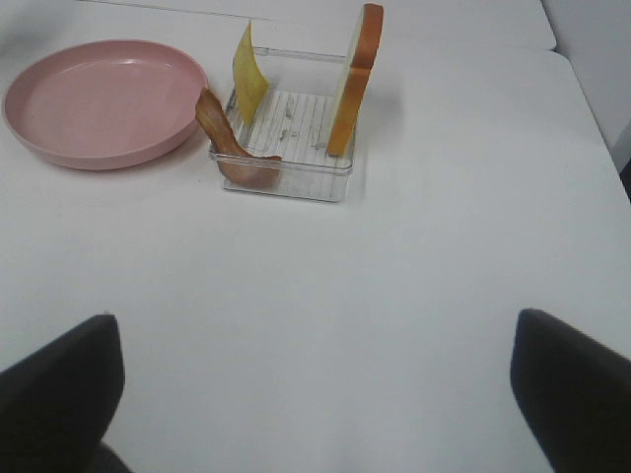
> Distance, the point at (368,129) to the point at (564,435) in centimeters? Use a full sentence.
The real-world distance between the point at (368,129) and the point at (564,435) is approximately 47.5 centimeters.
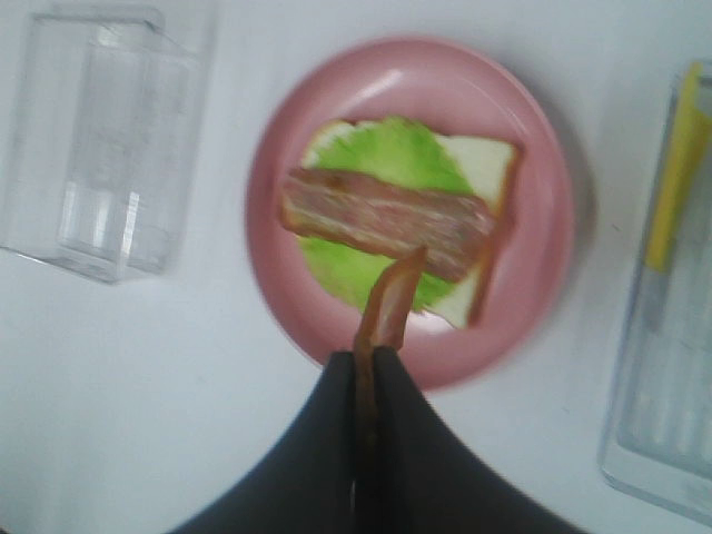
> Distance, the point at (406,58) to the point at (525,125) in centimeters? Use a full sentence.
The real-world distance between the point at (406,58) and the point at (525,125) is approximately 8.4 centimeters.
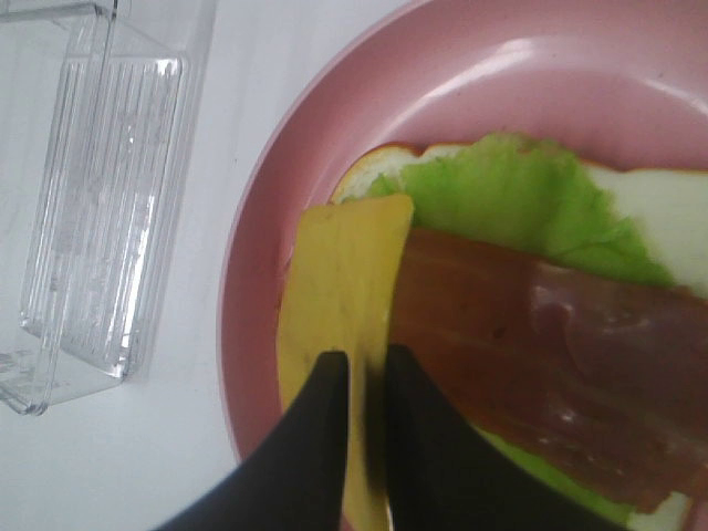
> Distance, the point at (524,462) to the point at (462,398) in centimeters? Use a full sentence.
The real-world distance between the point at (524,462) and the point at (462,398) is approximately 2.2 centimeters.
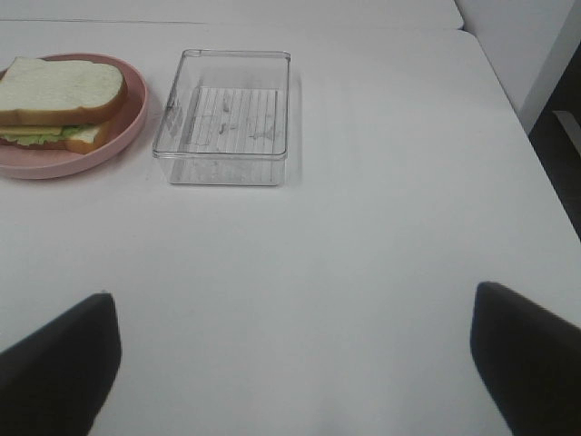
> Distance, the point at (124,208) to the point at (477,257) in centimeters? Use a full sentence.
The real-world distance between the point at (124,208) and the point at (477,257) is approximately 34.6 centimeters.
